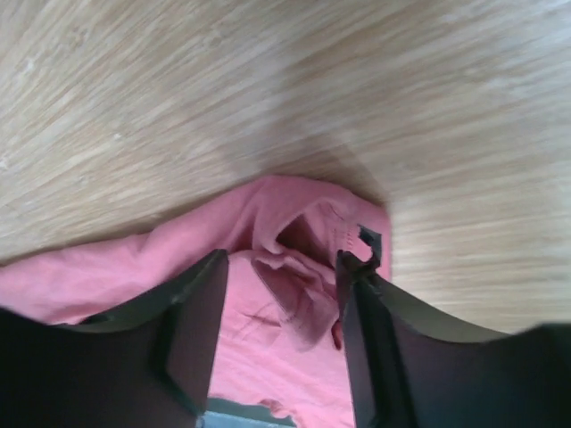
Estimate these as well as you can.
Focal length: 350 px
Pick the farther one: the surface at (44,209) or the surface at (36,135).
the surface at (44,209)
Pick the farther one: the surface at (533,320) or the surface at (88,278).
the surface at (88,278)
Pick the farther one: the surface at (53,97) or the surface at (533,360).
the surface at (53,97)
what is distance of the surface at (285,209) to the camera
15.0 cm
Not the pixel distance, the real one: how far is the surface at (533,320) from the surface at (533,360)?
19.0 cm
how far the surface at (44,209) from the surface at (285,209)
18.5 cm
